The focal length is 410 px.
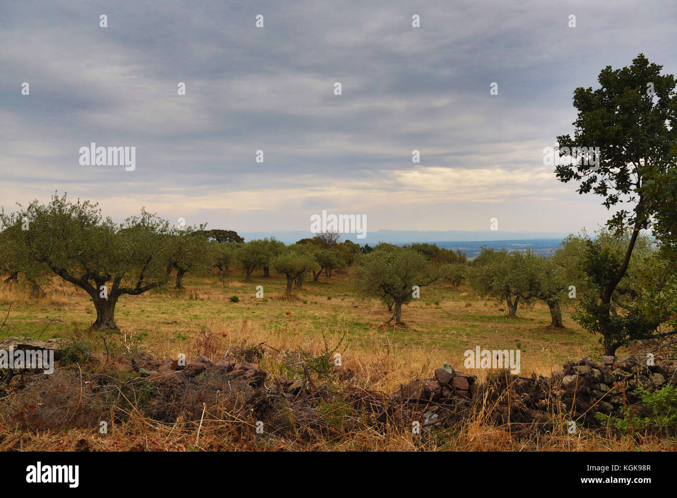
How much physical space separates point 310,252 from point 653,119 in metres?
63.4

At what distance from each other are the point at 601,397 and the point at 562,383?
65 centimetres

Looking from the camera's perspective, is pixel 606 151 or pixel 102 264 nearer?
pixel 606 151

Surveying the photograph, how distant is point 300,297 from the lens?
51.4 metres

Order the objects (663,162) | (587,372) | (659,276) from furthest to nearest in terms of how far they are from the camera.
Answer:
(663,162), (659,276), (587,372)

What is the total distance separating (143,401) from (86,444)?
1293 millimetres

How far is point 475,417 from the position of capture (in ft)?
22.0

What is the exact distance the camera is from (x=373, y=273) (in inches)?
1394

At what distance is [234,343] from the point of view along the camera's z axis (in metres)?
12.0

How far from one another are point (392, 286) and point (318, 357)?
27.3m

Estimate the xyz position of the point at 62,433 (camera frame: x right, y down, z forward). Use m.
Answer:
(-3.87, 2.59, 5.70)

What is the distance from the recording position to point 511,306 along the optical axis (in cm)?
4081

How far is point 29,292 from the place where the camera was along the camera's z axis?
89.0 ft

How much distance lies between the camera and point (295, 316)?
32844 millimetres

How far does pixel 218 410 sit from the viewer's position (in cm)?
626

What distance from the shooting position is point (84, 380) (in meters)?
7.20

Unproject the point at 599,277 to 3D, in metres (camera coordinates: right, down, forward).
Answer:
(8.95, 0.97, 13.95)

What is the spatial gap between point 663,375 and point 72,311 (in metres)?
29.7

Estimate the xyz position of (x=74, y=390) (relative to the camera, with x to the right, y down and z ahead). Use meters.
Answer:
(-4.12, 2.20, 6.35)

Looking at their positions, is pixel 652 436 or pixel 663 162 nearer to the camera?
pixel 652 436

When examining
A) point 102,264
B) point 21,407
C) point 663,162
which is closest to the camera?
point 21,407

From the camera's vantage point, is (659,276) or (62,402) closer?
(62,402)

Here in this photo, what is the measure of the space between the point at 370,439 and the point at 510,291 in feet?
114
